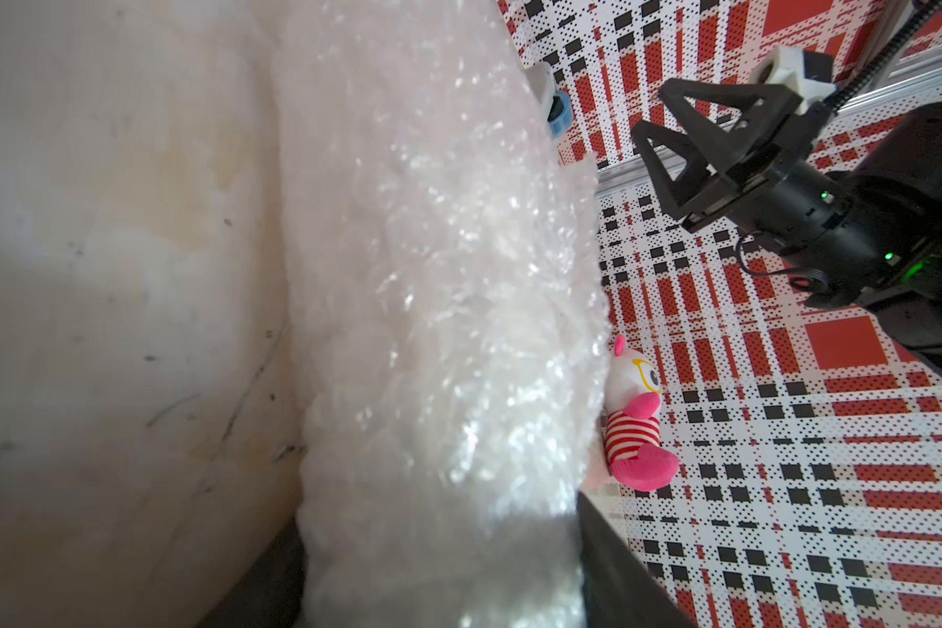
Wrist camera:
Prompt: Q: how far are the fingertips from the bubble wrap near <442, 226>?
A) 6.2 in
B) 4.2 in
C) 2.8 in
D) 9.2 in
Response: C

